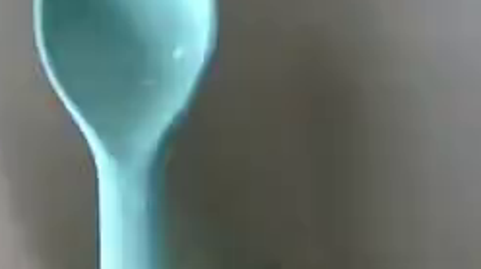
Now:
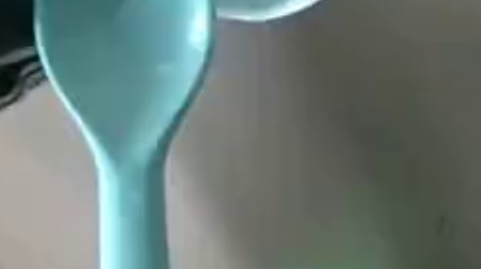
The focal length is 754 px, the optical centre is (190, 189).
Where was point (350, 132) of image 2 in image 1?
[190, 162]
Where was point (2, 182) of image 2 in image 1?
out of view
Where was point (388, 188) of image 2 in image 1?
[221, 225]
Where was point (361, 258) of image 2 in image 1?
out of view
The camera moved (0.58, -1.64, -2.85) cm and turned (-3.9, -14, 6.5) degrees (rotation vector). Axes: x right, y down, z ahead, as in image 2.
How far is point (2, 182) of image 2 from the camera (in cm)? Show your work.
Same point in image 1: out of view, so can't triangulate
Depth ~ 79.0 cm
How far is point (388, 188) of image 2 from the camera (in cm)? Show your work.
Same point in image 1: (221, 225)
Lens distortion: small
Without the rotation = (221, 225) rotated by (3.9, 14, -6.5) degrees = (412, 159)
Disparity in y = 159 - 188 = -29 px
Pixels from centre = 159 - 189 = -30 px
Depth = (focal length * move down - pixels from centre * move ahead) / disparity = (754 * (-1.64) - (-30) * (-2.85)) / (-29) = (-1236.56 - 85.5) / (-29) = -1322.06 / (-29) = 45.6 cm
